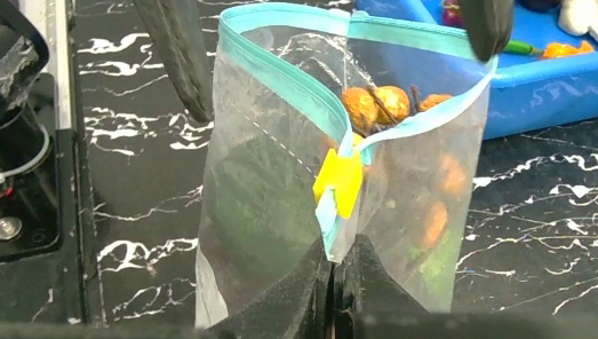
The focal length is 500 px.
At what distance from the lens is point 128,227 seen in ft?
1.386

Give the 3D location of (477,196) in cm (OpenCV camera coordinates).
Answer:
(17.2, 2.6, 46.1)

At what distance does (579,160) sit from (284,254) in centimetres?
44.0

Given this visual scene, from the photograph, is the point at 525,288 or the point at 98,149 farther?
the point at 98,149

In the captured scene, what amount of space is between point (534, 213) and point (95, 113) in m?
0.429

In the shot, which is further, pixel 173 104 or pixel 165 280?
pixel 173 104

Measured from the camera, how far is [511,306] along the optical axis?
393mm

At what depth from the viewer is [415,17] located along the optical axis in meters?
0.424

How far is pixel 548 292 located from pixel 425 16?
0.261 m

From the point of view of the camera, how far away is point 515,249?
0.428 meters

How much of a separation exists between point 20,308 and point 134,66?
0.262m

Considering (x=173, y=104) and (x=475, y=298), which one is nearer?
(x=475, y=298)

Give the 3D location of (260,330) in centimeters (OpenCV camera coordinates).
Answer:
(-0.6, 2.5, 7.8)

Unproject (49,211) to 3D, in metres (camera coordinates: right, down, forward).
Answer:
(-0.196, 0.034, 0.421)

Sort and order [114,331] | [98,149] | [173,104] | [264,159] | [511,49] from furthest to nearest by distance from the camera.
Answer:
[511,49] → [173,104] → [98,149] → [264,159] → [114,331]

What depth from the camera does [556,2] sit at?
2.084 feet

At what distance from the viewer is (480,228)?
0.438 metres

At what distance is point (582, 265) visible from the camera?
420 mm

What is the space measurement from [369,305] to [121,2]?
0.600m

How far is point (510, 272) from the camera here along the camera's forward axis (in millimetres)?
412

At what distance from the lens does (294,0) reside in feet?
2.092

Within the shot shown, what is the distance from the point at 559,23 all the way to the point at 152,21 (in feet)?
2.216

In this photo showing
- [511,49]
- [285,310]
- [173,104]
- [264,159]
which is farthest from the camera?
[511,49]
